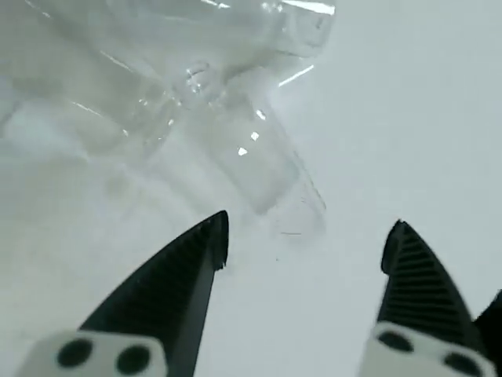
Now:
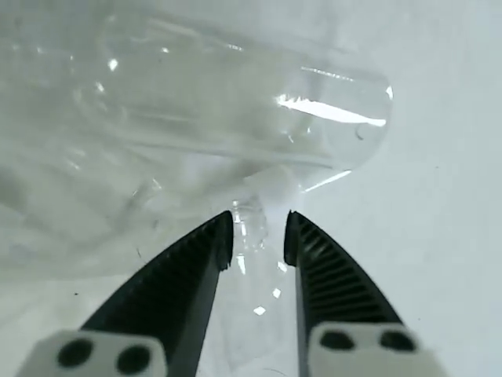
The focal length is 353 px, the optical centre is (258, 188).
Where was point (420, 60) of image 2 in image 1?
out of view
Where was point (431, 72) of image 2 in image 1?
out of view
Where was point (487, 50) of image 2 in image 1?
out of view
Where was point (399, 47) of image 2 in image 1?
out of view
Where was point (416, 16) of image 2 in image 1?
out of view
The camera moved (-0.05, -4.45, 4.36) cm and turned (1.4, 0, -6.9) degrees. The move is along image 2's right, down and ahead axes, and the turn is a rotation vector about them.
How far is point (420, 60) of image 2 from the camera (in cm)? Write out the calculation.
In image 1: out of view, so can't triangulate
Estimated depth ≈ 15.6 cm
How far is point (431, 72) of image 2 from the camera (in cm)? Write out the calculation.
In image 1: out of view, so can't triangulate
Estimated depth ≈ 16.0 cm
